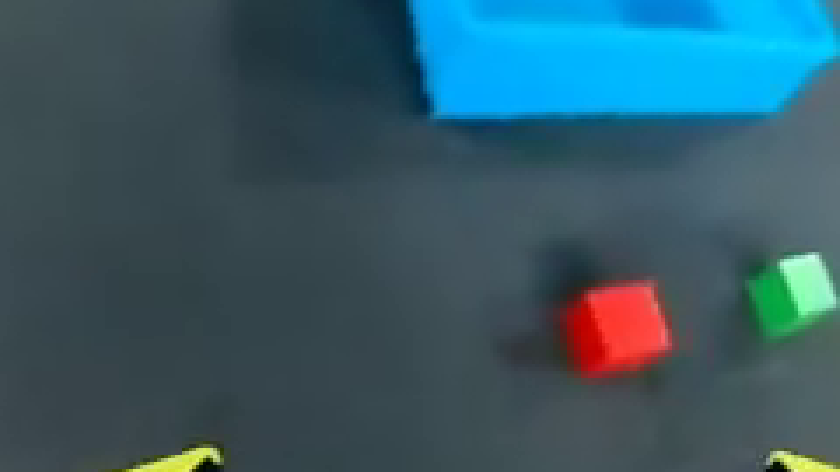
the red cube at pixel <614, 330> breadth (cm): 4.1
the green cube at pixel <792, 295> depth from viewpoint (cm): 33.2
measured distance the green cube at pixel <792, 295> to the red cube at pixel <614, 330> (cm): 10.3
range to the red cube at pixel <614, 330> (cm): 29.3
